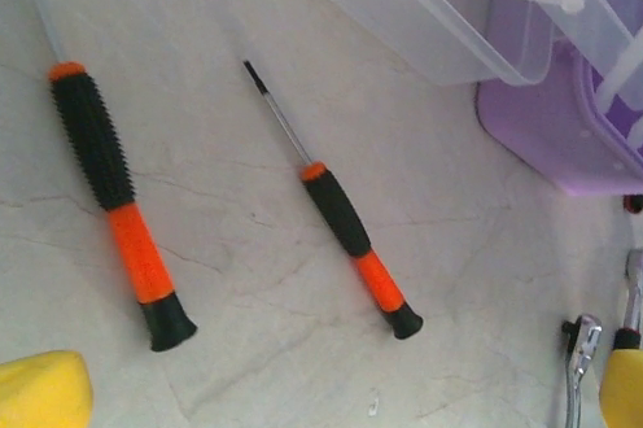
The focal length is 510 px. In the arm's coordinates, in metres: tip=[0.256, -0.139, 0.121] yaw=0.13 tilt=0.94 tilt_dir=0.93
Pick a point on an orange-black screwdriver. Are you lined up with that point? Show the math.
Orange-black screwdriver: pixel (320, 184)
Where the gripper would land, going straight down: (127, 333)
Gap right in the image ~ 0.073 m
Gap up in the image ~ 0.055 m
Image right, in the arm's axes = (cos(yaw), sin(yaw)) = (cos(0.13), sin(0.13)) = (0.992, 0.130)
Image up, in the arm's axes = (-sin(yaw), cos(yaw)) = (-0.130, 0.992)
Move = gap right * image right + gap up * image up = 0.073 * (0.992, 0.130) + 0.055 * (-0.130, 0.992) = (0.065, 0.064) m
New position = tip + move = (0.256, -0.139) + (0.065, 0.064) = (0.321, -0.075) m
Distance to move = sqrt(0.065**2 + 0.064**2) = 0.091 m
Lined up (within 0.02 m)? 0.091 >= 0.02, so no
